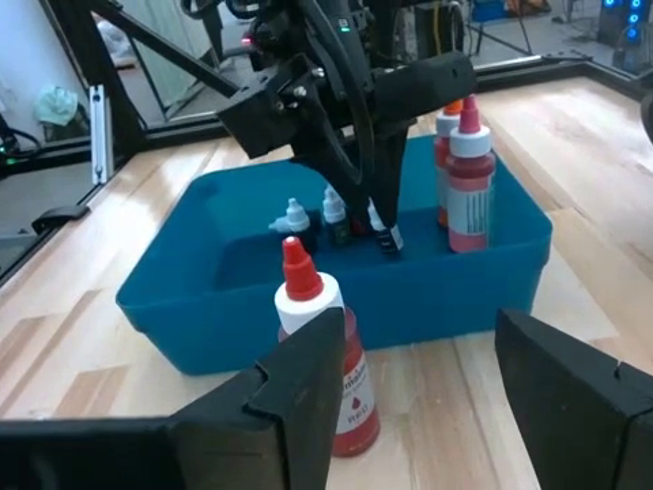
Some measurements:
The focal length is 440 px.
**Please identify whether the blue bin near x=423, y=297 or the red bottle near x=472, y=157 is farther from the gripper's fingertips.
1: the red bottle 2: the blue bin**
1

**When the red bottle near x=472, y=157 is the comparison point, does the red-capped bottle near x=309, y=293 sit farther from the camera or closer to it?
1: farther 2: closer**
2

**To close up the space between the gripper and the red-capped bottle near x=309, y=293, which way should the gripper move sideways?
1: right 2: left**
2

